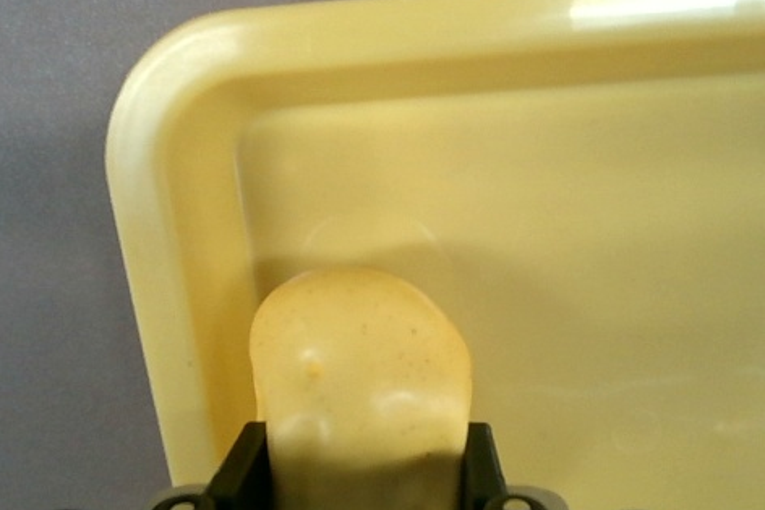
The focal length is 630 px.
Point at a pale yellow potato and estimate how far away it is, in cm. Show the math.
Location: (360, 361)
Edge pixels: (269, 447), (462, 447)
Span in the image = 462 - 269 = 193 px
Actual span ~ 4.2 cm
Depth = focal length * actual span / span in the image = 630 * 4.2 / 193 = 13.7 cm
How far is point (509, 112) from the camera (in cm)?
17.4
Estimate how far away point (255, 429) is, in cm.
15.1
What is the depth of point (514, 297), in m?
0.190
